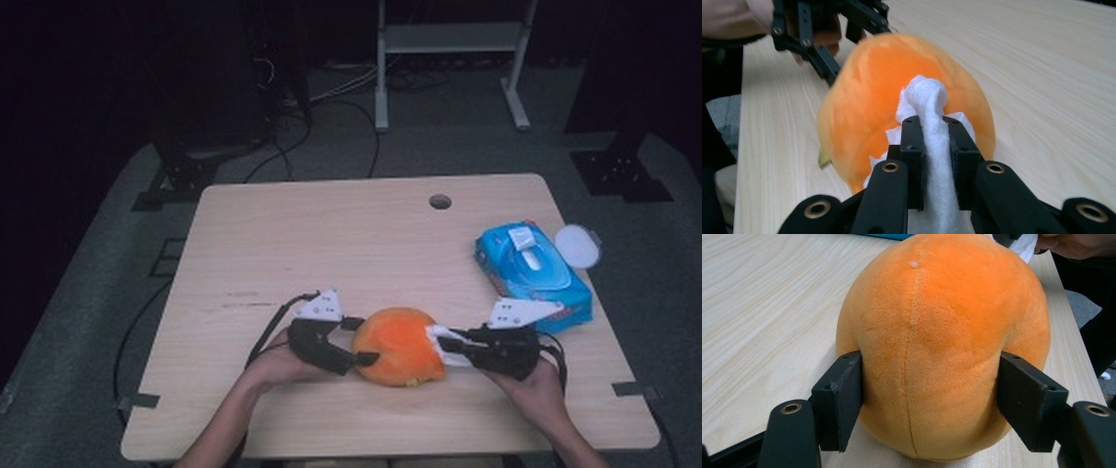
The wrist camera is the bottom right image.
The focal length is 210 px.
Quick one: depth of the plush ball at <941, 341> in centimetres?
By my estimate, the plush ball at <941, 341> is 7.4cm from the camera.
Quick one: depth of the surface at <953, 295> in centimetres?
By my estimate, the surface at <953, 295> is 7.3cm from the camera.
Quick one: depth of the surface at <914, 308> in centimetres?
By my estimate, the surface at <914, 308> is 7.3cm from the camera.
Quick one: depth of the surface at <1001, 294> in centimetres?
By my estimate, the surface at <1001, 294> is 7.9cm from the camera.
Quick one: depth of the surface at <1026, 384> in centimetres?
By my estimate, the surface at <1026, 384> is 7.1cm from the camera.
